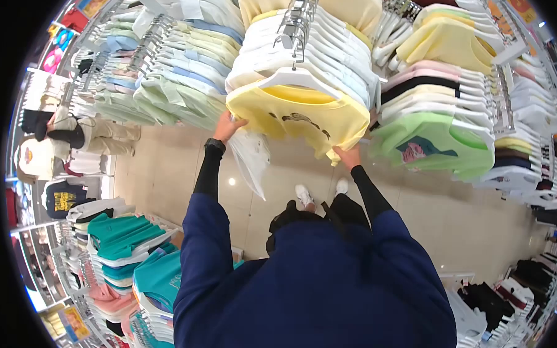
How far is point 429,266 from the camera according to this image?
235 mm

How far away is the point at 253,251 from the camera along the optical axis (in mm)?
1562

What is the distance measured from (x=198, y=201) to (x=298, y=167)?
1.16 m

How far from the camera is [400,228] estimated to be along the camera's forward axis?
0.38 m

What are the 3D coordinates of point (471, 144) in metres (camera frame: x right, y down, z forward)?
(0.609, -0.105, 0.361)

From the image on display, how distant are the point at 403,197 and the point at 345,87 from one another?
132.3 centimetres

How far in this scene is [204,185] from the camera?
17.91 inches

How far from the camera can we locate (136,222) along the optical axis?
1068mm

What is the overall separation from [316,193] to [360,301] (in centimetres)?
124.4

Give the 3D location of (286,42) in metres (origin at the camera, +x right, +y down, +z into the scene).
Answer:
(0.008, -0.221, 0.265)

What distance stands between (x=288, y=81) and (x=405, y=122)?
0.35 m

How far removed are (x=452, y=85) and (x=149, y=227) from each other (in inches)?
67.74

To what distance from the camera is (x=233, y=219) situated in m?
1.62

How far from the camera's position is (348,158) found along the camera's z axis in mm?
541

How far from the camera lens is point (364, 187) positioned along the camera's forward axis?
508mm

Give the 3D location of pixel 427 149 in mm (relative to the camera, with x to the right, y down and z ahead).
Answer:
(559, -100, 549)

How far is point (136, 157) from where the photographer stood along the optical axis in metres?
1.94

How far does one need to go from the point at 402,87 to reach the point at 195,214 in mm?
688
